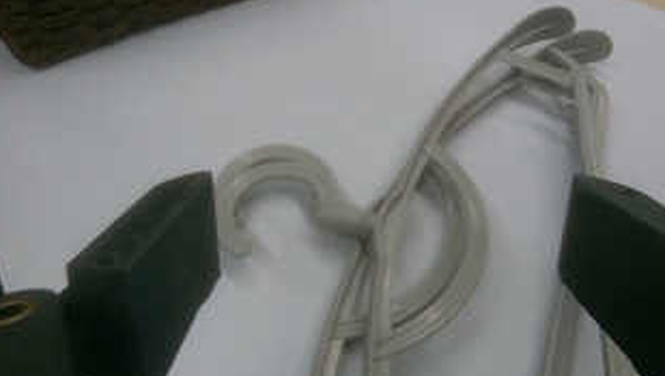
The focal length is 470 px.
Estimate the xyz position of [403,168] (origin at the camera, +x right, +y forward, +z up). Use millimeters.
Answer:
(40, 263, 11)

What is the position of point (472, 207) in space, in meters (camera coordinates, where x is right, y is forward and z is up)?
(0.074, 0.246, -0.010)

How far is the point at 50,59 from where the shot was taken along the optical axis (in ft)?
1.10

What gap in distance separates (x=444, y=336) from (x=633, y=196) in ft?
0.46

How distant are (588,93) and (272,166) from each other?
0.20m

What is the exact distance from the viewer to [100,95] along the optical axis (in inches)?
12.53

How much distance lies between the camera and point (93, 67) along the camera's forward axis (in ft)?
1.11

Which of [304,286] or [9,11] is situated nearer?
[304,286]

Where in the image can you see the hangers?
[405, 230]

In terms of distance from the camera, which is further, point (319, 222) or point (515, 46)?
point (515, 46)

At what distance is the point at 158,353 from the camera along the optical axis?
75 mm

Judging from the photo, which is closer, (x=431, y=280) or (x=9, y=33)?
(x=431, y=280)

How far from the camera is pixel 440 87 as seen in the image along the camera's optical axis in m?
0.32

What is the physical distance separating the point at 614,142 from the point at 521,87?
0.230 feet

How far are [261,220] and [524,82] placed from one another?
0.20 meters

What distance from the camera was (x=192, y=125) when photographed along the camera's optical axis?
29.9cm

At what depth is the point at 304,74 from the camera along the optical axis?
1.089ft

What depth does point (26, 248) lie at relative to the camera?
241mm
